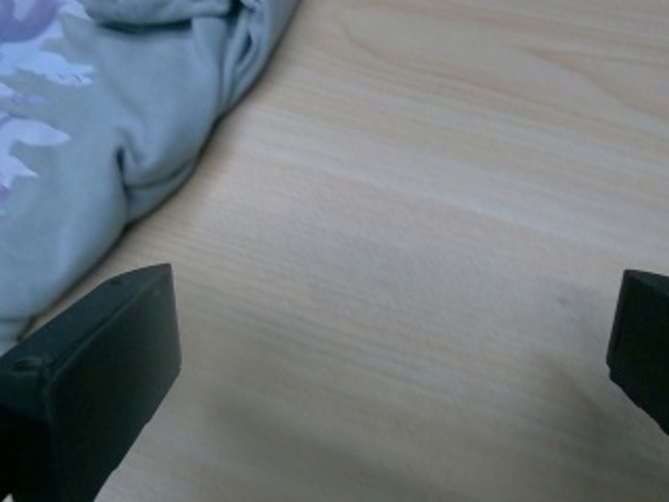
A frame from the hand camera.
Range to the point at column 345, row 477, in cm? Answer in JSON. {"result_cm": 9.7}
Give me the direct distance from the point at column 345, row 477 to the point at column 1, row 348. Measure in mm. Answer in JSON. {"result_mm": 88}
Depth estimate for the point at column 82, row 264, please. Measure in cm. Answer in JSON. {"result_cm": 11.9}
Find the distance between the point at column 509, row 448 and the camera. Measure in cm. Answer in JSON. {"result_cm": 9.7}
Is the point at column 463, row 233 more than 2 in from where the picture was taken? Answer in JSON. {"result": true}
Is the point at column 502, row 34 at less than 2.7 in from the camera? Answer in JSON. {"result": false}
